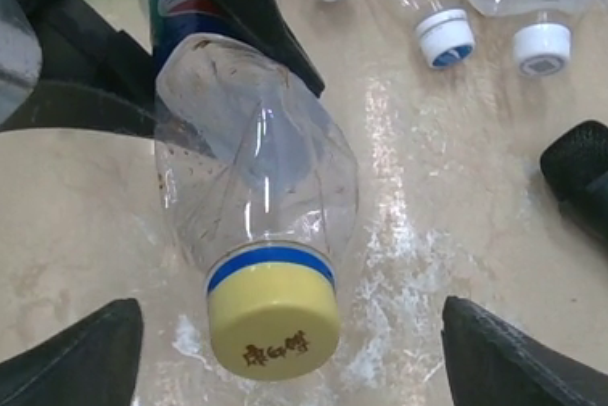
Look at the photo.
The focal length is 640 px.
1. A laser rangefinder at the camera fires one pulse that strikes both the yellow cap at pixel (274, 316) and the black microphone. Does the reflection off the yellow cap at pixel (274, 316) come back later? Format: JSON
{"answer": "no"}
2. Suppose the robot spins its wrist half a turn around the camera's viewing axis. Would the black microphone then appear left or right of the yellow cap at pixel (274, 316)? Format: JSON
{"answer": "left"}
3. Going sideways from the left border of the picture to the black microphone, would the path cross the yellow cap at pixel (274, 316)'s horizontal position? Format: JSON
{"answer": "yes"}
